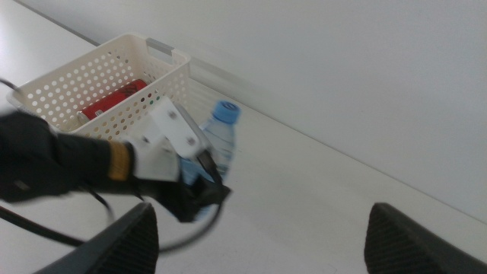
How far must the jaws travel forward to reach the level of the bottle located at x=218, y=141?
0.284 metres.
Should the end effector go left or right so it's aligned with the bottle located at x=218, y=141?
The bottle located at x=218, y=141? left.
